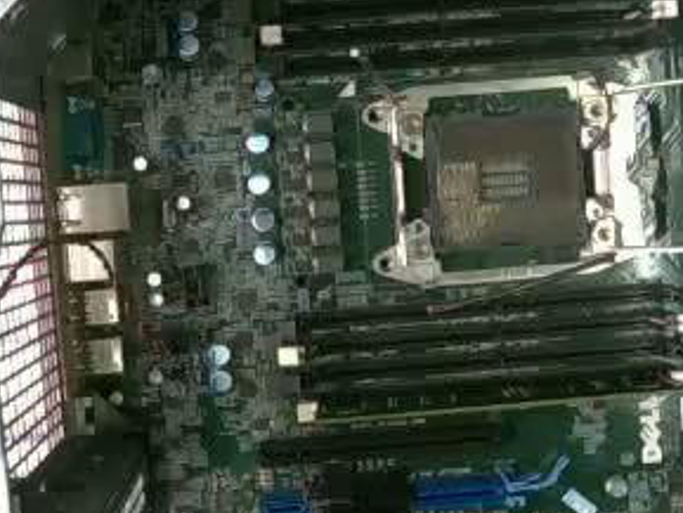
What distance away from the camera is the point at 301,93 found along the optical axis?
0.349 metres

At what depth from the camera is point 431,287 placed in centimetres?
35.2

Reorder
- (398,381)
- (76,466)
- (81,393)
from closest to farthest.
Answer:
(76,466) < (81,393) < (398,381)

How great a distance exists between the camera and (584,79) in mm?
351

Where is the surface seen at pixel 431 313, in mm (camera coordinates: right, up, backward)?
(34, -21, -354)

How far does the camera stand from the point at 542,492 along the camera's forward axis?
14.28 inches

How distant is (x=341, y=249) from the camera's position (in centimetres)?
35.0

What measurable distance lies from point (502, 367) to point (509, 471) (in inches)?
1.56

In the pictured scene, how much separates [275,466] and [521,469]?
9.4 cm

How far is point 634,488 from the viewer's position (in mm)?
365

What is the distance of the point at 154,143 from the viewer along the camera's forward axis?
13.66 inches

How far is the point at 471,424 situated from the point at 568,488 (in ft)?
0.150

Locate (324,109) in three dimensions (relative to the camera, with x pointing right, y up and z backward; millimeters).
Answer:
(-6, 55, -349)

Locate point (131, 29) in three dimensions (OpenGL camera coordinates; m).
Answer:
(-0.079, 0.085, -0.344)

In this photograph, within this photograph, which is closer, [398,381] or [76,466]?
[76,466]

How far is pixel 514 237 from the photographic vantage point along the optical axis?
13.94 inches

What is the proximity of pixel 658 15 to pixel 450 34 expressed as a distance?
0.076 metres

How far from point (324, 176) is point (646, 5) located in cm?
13.5

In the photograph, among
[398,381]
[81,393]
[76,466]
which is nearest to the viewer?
[76,466]

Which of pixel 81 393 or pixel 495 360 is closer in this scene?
pixel 81 393

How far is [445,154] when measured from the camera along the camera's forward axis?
1.149ft

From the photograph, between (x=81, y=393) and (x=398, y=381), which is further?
(x=398, y=381)
